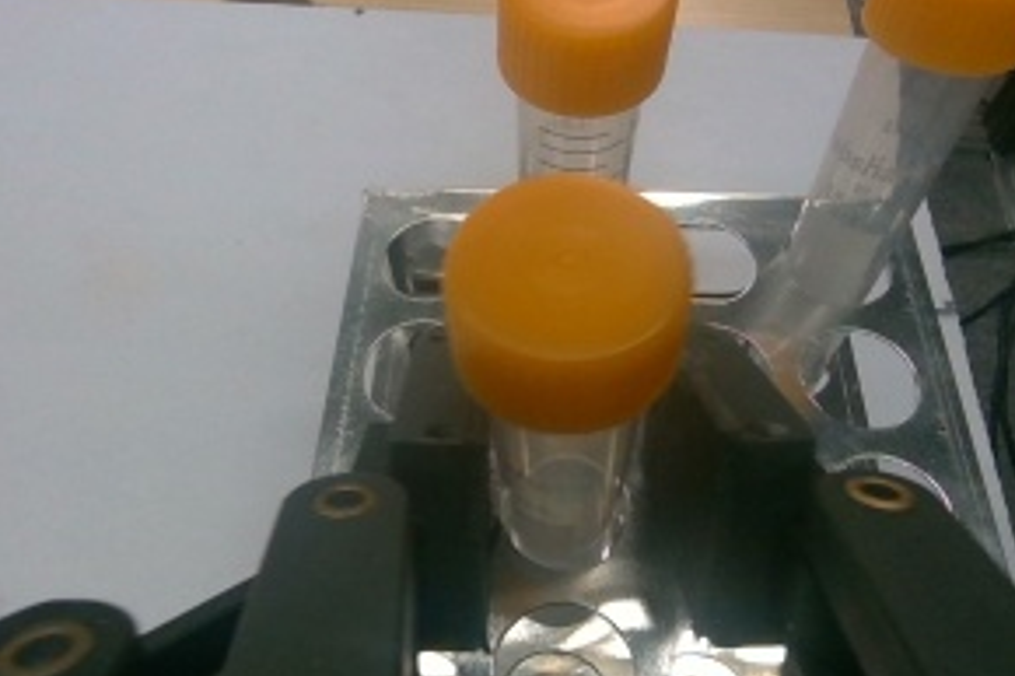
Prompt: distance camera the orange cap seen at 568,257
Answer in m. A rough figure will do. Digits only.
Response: 0.05

